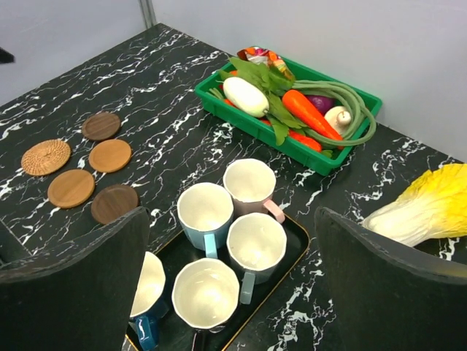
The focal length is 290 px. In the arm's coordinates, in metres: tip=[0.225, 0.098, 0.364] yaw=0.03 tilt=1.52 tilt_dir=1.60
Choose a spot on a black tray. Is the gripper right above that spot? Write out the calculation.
Black tray: at (177, 254)
Spot straight below the gripper: (232, 316)
Offset right in the image ≈ -0.095 m
Offset up in the image ≈ 0.122 m
Image right, in the arm's axes = (cos(yaw), sin(yaw)) = (cos(0.03), sin(0.03)) = (1.000, 0.030)
Image up, in the arm's axes = (-sin(yaw), cos(yaw)) = (-0.030, 1.000)
Move = offset right * image right + offset up * image up = -0.095 * (1.000, 0.030) + 0.122 * (-0.030, 1.000) = (-0.099, 0.119) m
Goal = tip + move = (0.225, 0.098) + (-0.099, 0.119) = (0.126, 0.217) m
Length of the move = sqrt((-0.099)^2 + 0.119^2) = 0.155 m
Lined up (within 0.02 m)? 0.155 >= 0.02, so no
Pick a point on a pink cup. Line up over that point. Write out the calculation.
Pink cup: at (249, 178)
Spot straight below the gripper: (232, 316)
Offset right in the image ≈ 0.026 m
Offset up in the image ≈ 0.213 m
Image right, in the arm's axes = (cos(yaw), sin(yaw)) = (cos(0.03), sin(0.03)) = (1.000, 0.030)
Image up, in the arm's axes = (-sin(yaw), cos(yaw)) = (-0.030, 1.000)
Move = offset right * image right + offset up * image up = 0.026 * (1.000, 0.030) + 0.213 * (-0.030, 1.000) = (0.020, 0.214) m
Goal = tip + move = (0.225, 0.098) + (0.020, 0.214) = (0.245, 0.312) m
Length of the move = sqrt(0.020^2 + 0.214^2) = 0.215 m
Already lined up (within 0.02 m)? 0.215 >= 0.02, so no
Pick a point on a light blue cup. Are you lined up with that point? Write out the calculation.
Light blue cup: at (205, 206)
Spot straight below the gripper: (232, 316)
Offset right in the image ≈ -0.043 m
Offset up in the image ≈ 0.163 m
Image right, in the arm's axes = (cos(yaw), sin(yaw)) = (cos(0.03), sin(0.03)) = (1.000, 0.030)
Image up, in the arm's axes = (-sin(yaw), cos(yaw)) = (-0.030, 1.000)
Move = offset right * image right + offset up * image up = -0.043 * (1.000, 0.030) + 0.163 * (-0.030, 1.000) = (-0.048, 0.162) m
Goal = tip + move = (0.225, 0.098) + (-0.048, 0.162) = (0.177, 0.260) m
Length of the move = sqrt((-0.048)^2 + 0.162^2) = 0.169 m
Lined up (within 0.02 m)? 0.169 >= 0.02, so no
